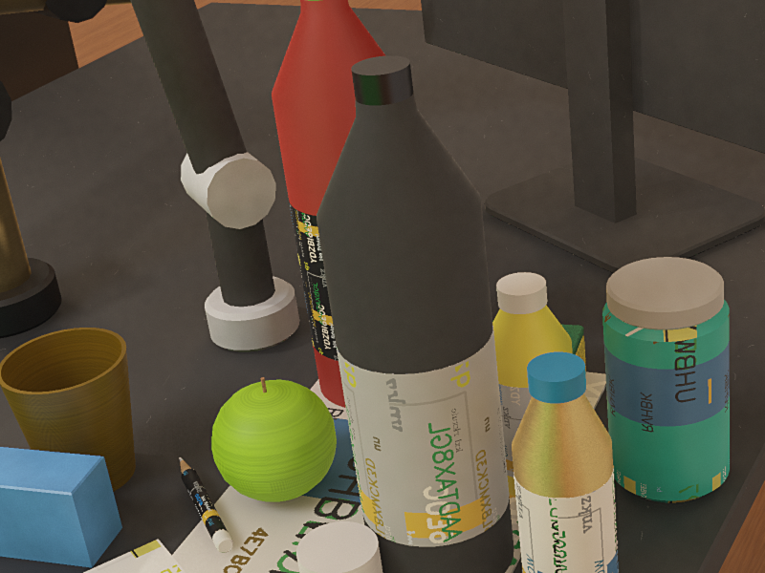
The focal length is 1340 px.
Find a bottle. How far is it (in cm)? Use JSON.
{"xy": [563, 474], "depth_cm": 69.2}
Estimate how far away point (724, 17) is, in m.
1.021
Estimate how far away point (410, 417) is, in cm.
72.1
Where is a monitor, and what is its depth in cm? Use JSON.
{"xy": [609, 80], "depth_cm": 112.1}
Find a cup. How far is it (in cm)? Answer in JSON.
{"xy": [78, 408], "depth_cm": 87.4}
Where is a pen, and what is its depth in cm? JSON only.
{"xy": [206, 508], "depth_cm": 86.9}
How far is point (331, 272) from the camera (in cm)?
70.6
